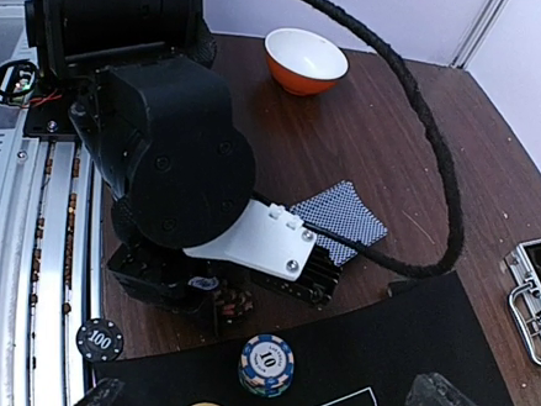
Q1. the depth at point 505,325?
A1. The distance from the camera to point 505,325 is 424 mm.

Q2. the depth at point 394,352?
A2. The distance from the camera to point 394,352 is 362 mm.

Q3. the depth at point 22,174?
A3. The distance from the camera to point 22,174 is 370 mm.

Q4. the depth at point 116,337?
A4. The distance from the camera to point 116,337 is 312 mm.

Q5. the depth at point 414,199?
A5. The distance from the camera to point 414,199 is 504 mm.

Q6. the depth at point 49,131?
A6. The distance from the camera to point 49,131 is 399 mm.

